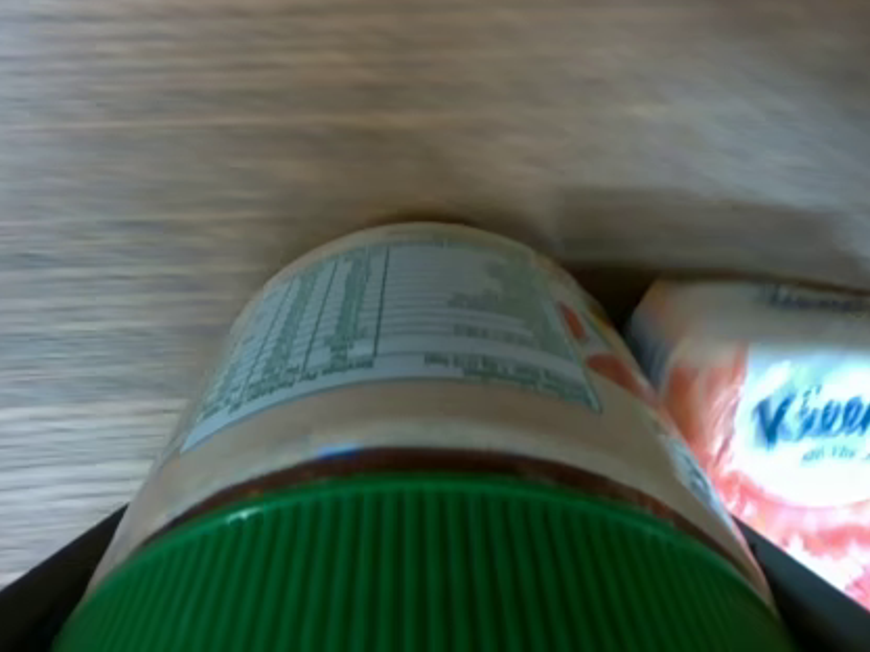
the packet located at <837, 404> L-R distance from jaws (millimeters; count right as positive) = 62
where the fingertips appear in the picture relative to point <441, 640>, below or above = above
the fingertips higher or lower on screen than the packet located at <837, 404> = lower
